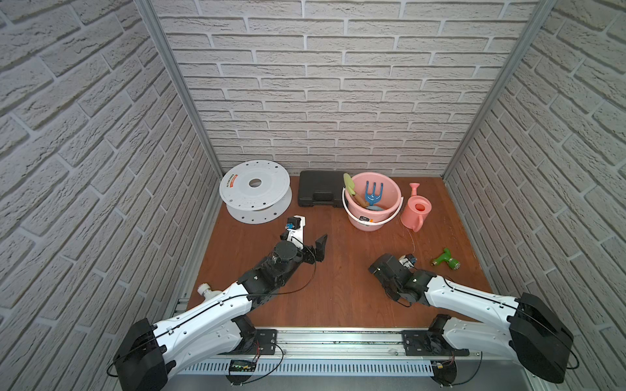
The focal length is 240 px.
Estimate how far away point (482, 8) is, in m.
0.723
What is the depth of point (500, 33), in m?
0.772
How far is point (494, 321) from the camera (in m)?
0.467
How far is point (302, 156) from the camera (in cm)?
117.0
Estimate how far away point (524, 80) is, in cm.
79.0
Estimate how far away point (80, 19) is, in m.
0.526
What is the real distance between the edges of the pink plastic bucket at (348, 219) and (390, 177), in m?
0.247
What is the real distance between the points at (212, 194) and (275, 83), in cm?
63.2
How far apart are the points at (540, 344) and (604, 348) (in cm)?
34.3
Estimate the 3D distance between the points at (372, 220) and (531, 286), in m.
0.538
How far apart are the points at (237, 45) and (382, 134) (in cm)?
67.2
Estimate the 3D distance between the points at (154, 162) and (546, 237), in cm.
123.8
